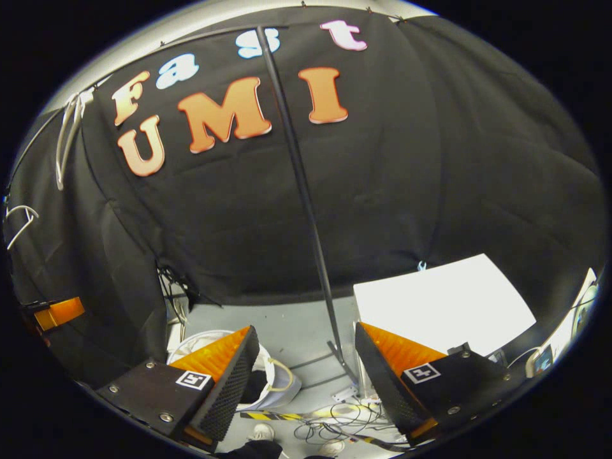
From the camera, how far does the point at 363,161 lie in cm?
86.0

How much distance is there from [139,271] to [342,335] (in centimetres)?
127.5

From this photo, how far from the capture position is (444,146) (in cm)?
79.8

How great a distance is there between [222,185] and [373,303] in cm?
81.8

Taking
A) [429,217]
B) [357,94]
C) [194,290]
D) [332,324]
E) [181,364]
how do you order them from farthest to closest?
[194,290] → [429,217] → [357,94] → [332,324] → [181,364]

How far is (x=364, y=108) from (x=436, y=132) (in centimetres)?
42.3

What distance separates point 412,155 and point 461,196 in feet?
1.41

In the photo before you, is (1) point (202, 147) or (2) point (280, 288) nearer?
(1) point (202, 147)

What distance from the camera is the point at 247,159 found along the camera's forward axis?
0.81m

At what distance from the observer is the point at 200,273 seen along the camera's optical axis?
114.2 centimetres

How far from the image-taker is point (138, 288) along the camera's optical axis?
876 mm

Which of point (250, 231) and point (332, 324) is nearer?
point (332, 324)

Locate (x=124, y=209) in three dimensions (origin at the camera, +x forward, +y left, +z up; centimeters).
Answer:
(85.4, 109.3, 14.9)

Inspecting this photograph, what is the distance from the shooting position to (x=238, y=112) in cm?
68.1

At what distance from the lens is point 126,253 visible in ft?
2.80

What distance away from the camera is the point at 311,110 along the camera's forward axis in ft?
2.35

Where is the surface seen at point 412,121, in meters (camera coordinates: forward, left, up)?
(0.752, -0.518, 0.594)
